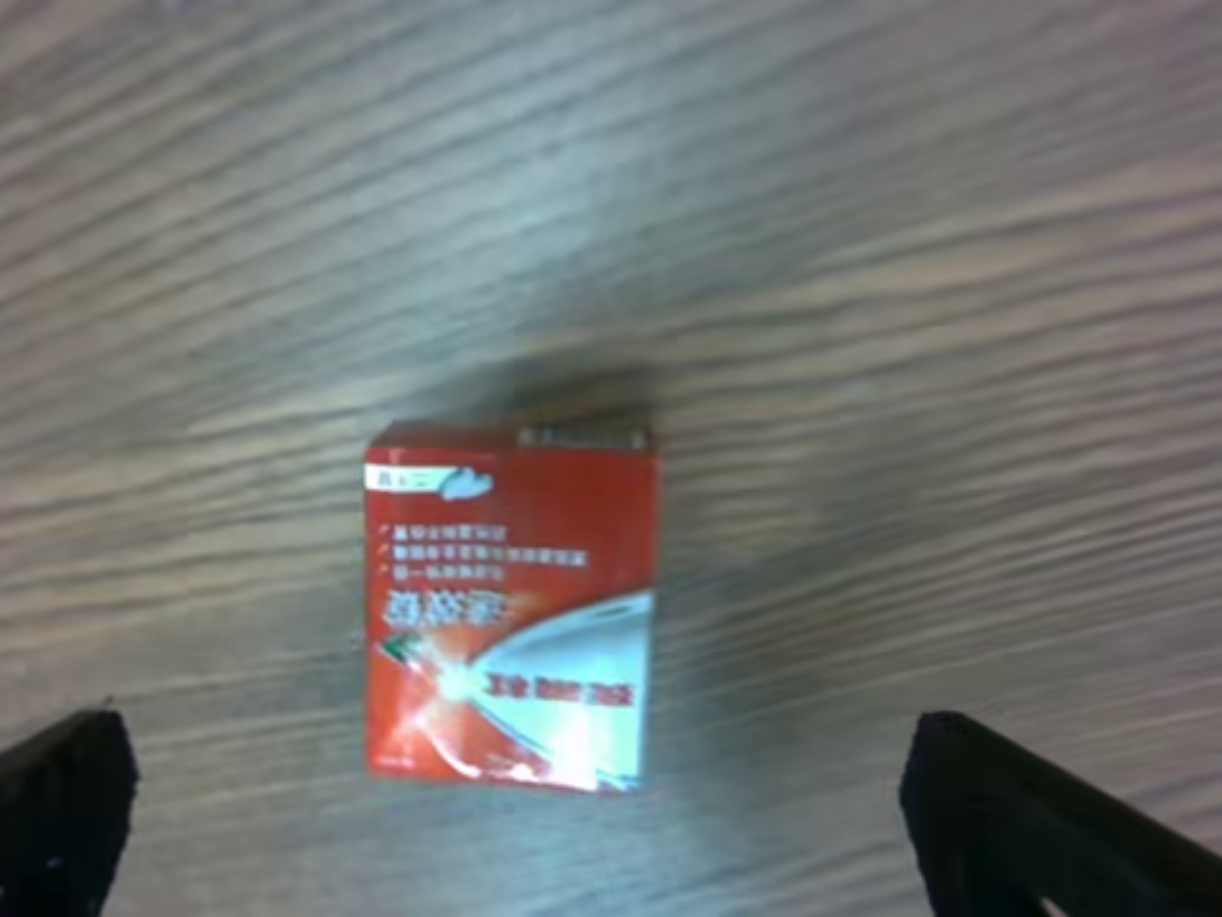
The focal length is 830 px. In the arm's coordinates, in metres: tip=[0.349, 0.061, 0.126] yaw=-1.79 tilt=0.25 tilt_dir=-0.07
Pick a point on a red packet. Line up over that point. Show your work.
Red packet: pixel (510, 510)
Spot straight below the gripper: (524, 543)
Offset right in the image ≈ -0.004 m
Offset up in the image ≈ 0.007 m
Image right, in the arm's axes = (cos(yaw), sin(yaw)) = (cos(-1.79), sin(-1.79)) = (-0.217, -0.976)
Image up, in the arm's axes = (-sin(yaw), cos(yaw)) = (0.976, -0.217)
Move = offset right × image right + offset up × image up = -0.004 × (-0.217, -0.976) + 0.007 × (0.976, -0.217) = (0.008, 0.002) m
Target = tip + move = (0.349, 0.061) + (0.008, 0.002) = (0.357, 0.063) m
Distance to move = √(0.008² + 0.002²) = 0.008 m
Lined up before the move (within 0.02 m)? 0.008 < 0.02, so yes
